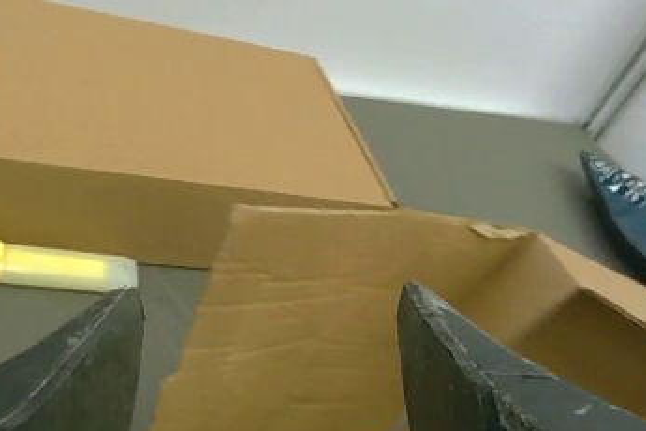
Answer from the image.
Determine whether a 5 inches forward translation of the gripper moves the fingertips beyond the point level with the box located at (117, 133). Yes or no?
No.
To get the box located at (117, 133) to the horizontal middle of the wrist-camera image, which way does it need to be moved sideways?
Right.
